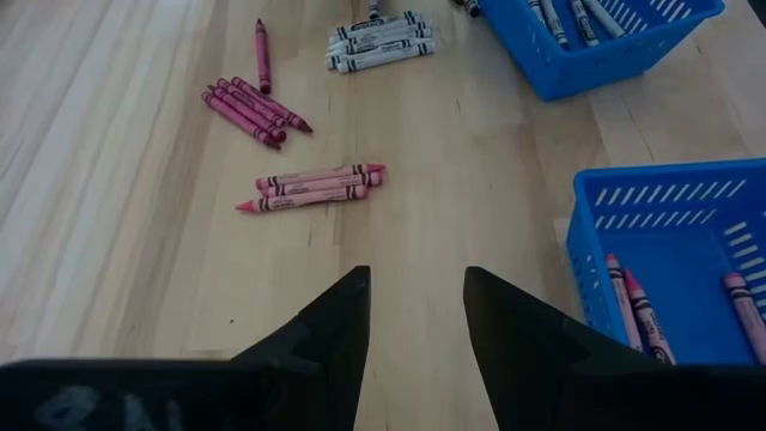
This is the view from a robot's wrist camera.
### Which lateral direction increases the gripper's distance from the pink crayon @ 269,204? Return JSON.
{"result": "right"}

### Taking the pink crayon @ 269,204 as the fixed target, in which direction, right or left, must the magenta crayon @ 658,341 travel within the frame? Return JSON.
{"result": "left"}

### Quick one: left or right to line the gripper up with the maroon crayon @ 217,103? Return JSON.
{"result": "left"}

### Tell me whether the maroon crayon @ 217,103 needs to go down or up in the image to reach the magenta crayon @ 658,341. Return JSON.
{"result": "down"}

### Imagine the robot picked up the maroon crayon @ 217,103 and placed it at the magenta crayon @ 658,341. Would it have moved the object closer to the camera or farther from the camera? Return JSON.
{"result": "closer"}

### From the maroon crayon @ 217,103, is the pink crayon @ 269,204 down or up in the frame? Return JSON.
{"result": "down"}

